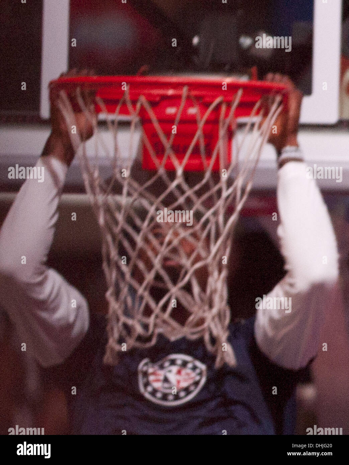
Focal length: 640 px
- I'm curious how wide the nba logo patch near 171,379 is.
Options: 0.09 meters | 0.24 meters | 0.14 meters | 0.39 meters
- 0.14 meters
